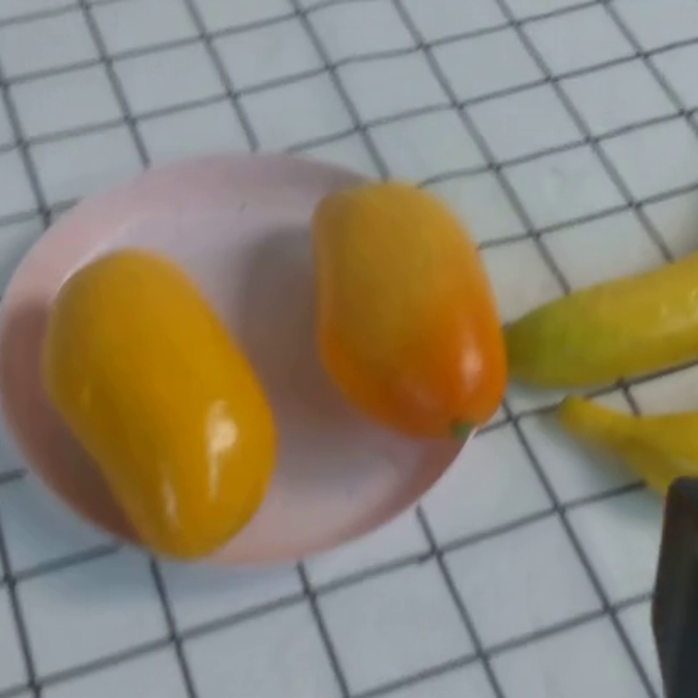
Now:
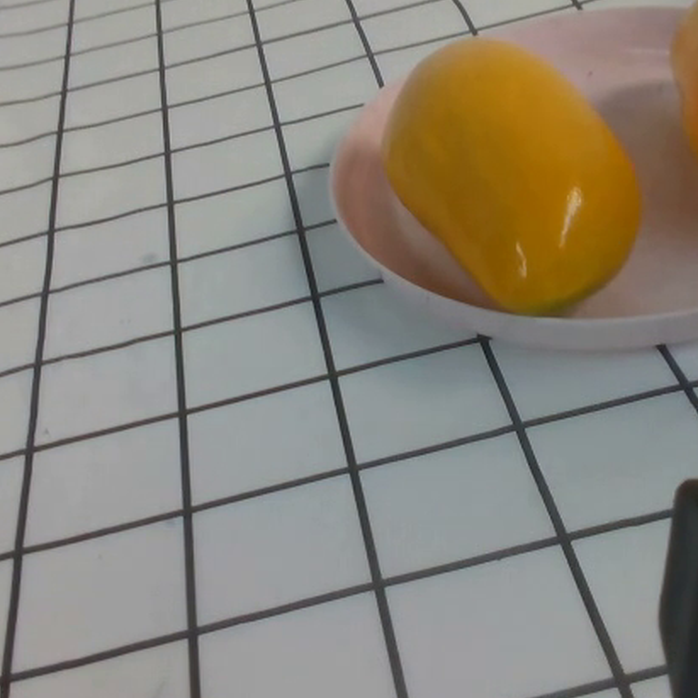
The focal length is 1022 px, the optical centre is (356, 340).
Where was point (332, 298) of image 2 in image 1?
[6, 486]
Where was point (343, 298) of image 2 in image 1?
[18, 486]
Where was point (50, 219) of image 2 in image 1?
out of view
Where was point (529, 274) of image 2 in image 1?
[183, 533]
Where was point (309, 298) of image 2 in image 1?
out of view
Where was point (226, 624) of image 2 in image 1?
out of view
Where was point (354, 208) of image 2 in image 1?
[21, 394]
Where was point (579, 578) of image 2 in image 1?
out of view
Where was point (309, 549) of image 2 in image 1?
out of view
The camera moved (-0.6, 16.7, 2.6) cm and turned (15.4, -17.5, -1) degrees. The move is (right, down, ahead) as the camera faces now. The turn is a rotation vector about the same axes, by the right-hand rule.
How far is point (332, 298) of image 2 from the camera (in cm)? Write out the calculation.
Same point in image 1: (6, 486)
Lens distortion: small
With the camera's turn undone = (6, 486) rotated by (-15.4, 17.5, 1) degrees = (314, 766)
Disparity in y = 766 − 298 = 468 px
Pixels from centre = 766 − 340 = 426 px
Depth = (focal length × move down − pixels from centre × move ahead) / disparity = (1022 × 16.7 − 426 × 2.6) / 468 = (17067.4 − 1107.6) / 468 = 15959.8 / 468 = 34.1 cm
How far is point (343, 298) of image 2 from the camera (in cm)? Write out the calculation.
Same point in image 1: (18, 486)
Lens distortion: small
With the camera's turn undone = (18, 486) rotated by (-15.4, 17.5, 1) degrees = (326, 767)
Disparity in y = 767 − 298 = 469 px
Pixels from centre = 767 − 340 = 427 px
Depth = (focal length × move down − pixels from centre × move ahead) / disparity = (1022 × 16.7 − 427 × 2.6) / 469 = (17067.4 − 1110.2) / 469 = 15957.2 / 469 = 34.0 cm
